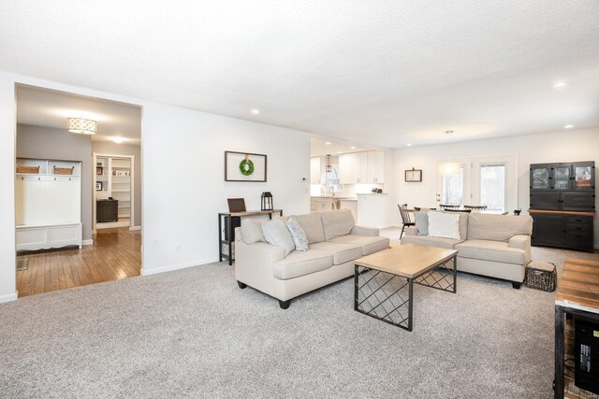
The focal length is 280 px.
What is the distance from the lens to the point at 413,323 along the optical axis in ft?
8.39

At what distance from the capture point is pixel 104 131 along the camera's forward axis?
20.7ft

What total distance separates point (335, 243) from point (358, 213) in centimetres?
533

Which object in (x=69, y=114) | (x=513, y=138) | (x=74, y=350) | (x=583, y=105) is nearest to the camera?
(x=74, y=350)

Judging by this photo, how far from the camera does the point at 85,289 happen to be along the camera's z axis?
3420 mm

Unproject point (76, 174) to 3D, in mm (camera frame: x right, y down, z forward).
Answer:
(-4874, -552, 6156)

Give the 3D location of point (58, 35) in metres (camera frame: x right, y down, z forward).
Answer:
(-1.96, -1.33, 2.29)

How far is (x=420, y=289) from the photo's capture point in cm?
341

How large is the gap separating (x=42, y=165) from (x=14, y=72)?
3.68m

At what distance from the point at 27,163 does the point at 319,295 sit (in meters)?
6.55

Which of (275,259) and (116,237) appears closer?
(275,259)

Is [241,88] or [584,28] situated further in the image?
[241,88]

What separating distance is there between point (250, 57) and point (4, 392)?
299 cm

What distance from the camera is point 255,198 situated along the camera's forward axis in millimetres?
5363

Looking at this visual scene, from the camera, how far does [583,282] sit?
164 cm

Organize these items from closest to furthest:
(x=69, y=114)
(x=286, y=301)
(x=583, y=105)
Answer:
(x=286, y=301) → (x=583, y=105) → (x=69, y=114)

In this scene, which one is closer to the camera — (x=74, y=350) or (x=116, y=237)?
(x=74, y=350)

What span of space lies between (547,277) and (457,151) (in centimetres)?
484

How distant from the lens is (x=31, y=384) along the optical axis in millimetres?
1784

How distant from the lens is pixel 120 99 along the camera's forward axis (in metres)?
3.79

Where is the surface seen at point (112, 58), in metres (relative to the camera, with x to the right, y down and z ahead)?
(-1.77, -1.34, 2.68)

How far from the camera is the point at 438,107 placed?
4.28 m

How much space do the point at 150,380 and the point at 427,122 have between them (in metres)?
5.45
